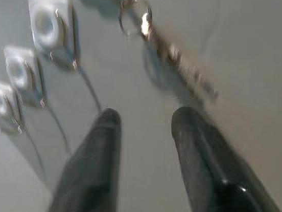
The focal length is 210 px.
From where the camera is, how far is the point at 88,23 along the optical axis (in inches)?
5.39

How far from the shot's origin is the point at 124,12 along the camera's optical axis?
0.399ft

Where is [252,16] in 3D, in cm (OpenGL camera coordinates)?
(5.2, 4.2, -9.8)

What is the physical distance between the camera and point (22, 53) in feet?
0.574

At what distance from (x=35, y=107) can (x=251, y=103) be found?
18.5 centimetres

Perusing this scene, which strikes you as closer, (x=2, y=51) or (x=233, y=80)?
(x=233, y=80)

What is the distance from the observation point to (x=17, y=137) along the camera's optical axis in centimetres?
23.7

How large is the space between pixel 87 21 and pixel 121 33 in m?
0.027

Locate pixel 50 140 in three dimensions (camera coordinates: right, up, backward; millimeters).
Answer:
(-95, -36, -214)

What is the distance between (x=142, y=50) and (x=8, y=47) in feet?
0.430

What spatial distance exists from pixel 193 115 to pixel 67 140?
15.1 centimetres

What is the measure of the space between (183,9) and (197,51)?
0.91 inches

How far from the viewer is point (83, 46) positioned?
148mm

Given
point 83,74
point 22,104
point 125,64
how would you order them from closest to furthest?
point 125,64, point 83,74, point 22,104

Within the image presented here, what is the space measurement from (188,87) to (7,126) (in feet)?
0.712

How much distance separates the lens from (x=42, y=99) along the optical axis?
192 mm

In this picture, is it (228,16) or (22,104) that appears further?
(22,104)

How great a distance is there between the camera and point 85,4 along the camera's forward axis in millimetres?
130

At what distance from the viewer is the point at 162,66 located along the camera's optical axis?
126 millimetres

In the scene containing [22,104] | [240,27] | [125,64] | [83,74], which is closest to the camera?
[240,27]

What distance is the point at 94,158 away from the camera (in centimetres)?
6.2

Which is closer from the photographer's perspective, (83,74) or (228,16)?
(228,16)

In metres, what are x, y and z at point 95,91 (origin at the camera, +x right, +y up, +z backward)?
(-0.036, 0.012, -0.162)
